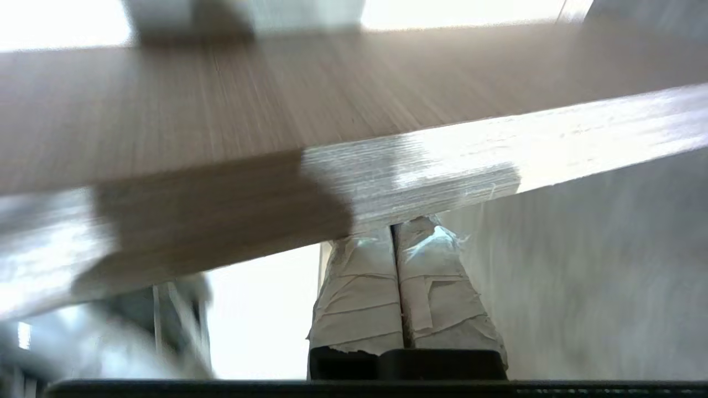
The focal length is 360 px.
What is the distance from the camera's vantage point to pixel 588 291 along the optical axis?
336 mm

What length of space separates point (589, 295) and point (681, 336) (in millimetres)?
75

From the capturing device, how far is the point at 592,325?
34.0 cm

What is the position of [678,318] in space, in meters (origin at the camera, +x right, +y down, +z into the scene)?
(0.243, 0.090, 0.266)

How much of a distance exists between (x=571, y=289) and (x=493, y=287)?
0.422 ft

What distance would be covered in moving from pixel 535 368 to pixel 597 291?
0.159 metres

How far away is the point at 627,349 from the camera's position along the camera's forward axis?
1.022 feet

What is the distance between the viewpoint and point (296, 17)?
8.55 inches

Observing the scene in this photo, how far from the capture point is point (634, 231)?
28.4 cm

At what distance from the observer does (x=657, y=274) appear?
0.274 metres

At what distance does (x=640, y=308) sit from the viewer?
0.292m

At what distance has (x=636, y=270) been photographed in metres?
0.288

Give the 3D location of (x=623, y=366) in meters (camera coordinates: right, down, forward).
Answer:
(0.242, 0.152, 0.319)

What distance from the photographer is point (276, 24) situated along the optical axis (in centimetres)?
21.6

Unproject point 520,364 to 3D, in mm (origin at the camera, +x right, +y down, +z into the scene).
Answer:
(211, 213, 456)
